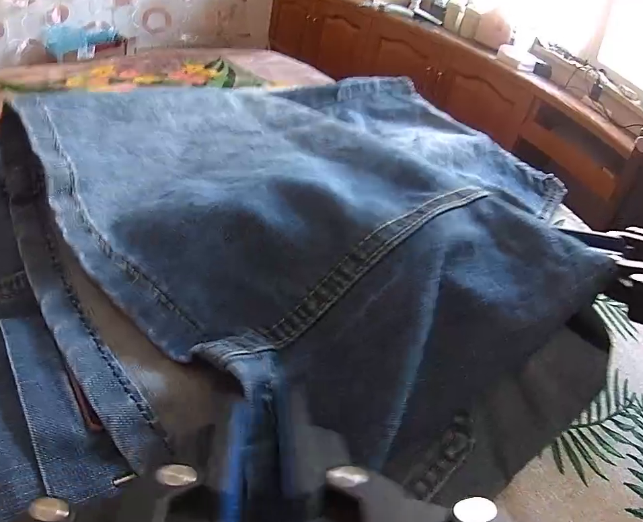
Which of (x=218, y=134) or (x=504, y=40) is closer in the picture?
(x=218, y=134)

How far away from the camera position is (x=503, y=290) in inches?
5.36

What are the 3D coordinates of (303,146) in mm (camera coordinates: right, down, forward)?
(-8, -58, 205)

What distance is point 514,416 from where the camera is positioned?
0.132 meters

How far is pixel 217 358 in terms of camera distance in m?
0.114

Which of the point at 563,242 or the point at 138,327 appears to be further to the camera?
the point at 563,242

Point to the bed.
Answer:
[609, 489]

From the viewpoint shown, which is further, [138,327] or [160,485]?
[138,327]

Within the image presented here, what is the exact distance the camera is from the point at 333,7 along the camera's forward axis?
5.238ft

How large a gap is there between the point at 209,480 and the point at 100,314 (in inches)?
2.99

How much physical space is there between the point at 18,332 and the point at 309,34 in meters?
1.983

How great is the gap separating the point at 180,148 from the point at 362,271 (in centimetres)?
11.1

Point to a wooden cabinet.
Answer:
[461,66]

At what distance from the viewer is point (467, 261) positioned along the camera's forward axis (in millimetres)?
142

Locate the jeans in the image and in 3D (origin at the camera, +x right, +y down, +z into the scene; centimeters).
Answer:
(206, 261), at (-3.8, 0.0, 13.6)

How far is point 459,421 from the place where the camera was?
130 millimetres

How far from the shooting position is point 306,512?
6.6cm

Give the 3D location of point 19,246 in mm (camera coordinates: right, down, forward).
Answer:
(-117, -8, 133)

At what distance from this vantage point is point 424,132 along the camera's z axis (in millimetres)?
347

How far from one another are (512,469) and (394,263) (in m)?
0.088
